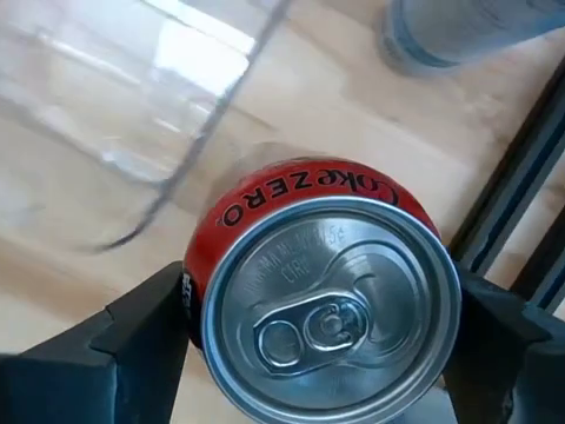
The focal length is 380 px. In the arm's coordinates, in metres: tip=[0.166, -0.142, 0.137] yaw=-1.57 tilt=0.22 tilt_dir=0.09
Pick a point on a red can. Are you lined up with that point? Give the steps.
Red can: pixel (330, 299)
Spot straight below the gripper: (296, 277)
Offset right in the image ≈ 0.006 m
Offset up in the image ≈ 0.004 m
Image right, in the arm's axes = (cos(yaw), sin(yaw)) = (cos(-1.57), sin(-1.57)) = (0.001, -1.000)
Image up, in the arm's axes = (-sin(yaw), cos(yaw)) = (1.000, 0.001)
Move = offset right × image right + offset up × image up = 0.006 × (0.001, -1.000) + 0.004 × (1.000, 0.001) = (0.004, -0.006) m
Goal = tip + move = (0.166, -0.142) + (0.004, -0.006) = (0.170, -0.148) m
Distance to move = √(0.004² + (-0.006)²) = 0.007 m
Lined up (within 0.02 m)? 0.007 < 0.02, so yes
